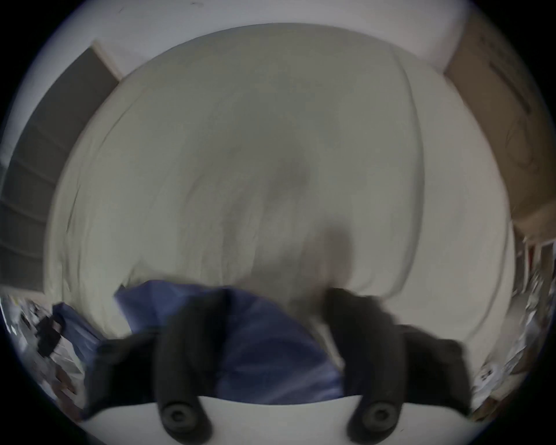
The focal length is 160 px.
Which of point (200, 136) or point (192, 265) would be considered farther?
point (200, 136)

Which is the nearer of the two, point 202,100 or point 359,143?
point 359,143

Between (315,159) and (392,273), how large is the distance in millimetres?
100

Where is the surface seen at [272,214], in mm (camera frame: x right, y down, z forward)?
(-3, -5, 107)

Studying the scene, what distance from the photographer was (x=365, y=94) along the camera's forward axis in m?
0.130

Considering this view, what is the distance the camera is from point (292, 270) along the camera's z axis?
9.9cm

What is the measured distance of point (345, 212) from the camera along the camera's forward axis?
10.5 centimetres

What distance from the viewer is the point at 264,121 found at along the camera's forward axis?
0.123 metres

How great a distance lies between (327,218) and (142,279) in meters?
0.153

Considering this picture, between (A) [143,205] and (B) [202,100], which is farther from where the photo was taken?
(B) [202,100]

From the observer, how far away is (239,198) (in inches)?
4.32

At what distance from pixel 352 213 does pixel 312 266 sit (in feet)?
0.147

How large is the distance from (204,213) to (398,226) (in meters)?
0.142

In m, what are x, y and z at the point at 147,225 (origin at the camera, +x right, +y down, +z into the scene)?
(-0.109, 0.002, 0.110)

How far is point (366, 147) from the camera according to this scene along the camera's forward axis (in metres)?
0.114

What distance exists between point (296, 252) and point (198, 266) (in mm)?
67

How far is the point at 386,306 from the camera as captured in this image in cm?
9.0

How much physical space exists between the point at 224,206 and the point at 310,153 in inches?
2.90

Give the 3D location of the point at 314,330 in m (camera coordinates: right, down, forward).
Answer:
(0.024, 0.071, 0.093)

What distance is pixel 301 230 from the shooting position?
104mm

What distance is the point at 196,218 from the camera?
109mm
